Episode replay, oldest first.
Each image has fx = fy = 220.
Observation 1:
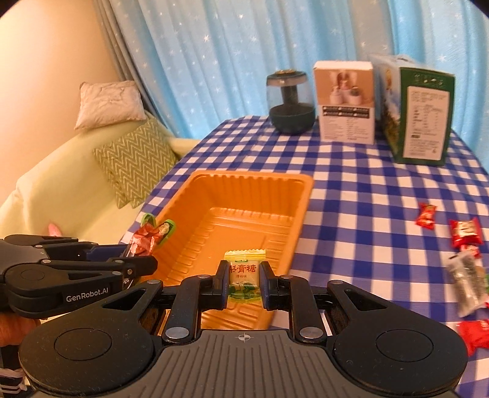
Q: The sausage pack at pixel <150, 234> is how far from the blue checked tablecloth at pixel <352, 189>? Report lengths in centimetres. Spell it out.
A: thirty-two centimetres
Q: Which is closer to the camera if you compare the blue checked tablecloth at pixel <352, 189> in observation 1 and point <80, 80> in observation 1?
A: the blue checked tablecloth at pixel <352, 189> in observation 1
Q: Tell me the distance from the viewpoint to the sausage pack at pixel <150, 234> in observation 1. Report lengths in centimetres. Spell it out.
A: twenty-two centimetres
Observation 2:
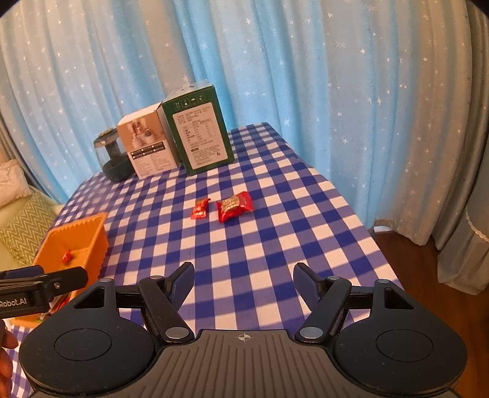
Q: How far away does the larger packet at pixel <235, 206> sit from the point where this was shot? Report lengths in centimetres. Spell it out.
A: forty centimetres
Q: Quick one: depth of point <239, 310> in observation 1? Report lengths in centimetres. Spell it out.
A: twenty-six centimetres
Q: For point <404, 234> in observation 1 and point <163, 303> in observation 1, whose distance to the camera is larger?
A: point <404, 234> in observation 1
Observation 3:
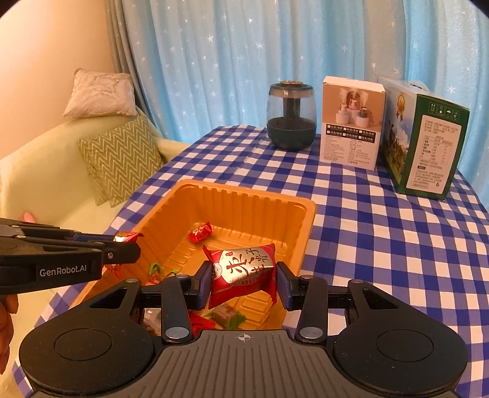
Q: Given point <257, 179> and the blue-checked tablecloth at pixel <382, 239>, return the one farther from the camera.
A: point <257, 179>
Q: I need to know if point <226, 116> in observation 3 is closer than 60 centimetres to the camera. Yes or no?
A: no
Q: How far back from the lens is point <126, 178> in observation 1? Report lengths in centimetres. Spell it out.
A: one hundred eight centimetres
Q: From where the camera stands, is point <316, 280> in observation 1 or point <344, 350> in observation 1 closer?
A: point <344, 350> in observation 1
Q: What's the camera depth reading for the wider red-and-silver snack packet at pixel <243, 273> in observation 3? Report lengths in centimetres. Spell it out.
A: thirteen centimetres
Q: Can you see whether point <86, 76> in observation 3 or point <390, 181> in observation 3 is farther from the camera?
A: point <86, 76> in observation 3
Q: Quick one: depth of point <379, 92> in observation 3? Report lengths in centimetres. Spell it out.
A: thirty-four centimetres
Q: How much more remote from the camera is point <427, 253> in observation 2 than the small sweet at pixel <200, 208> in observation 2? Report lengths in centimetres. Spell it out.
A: fifty-five centimetres
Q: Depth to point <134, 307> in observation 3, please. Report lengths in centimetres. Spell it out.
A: seven centimetres
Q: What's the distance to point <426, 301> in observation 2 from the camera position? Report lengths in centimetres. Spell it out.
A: eighty-one centimetres
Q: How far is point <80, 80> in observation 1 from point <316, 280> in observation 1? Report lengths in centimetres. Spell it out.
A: one hundred seventy centimetres
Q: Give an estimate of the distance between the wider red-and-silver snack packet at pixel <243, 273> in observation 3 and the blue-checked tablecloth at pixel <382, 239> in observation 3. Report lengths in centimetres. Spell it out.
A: twenty-seven centimetres
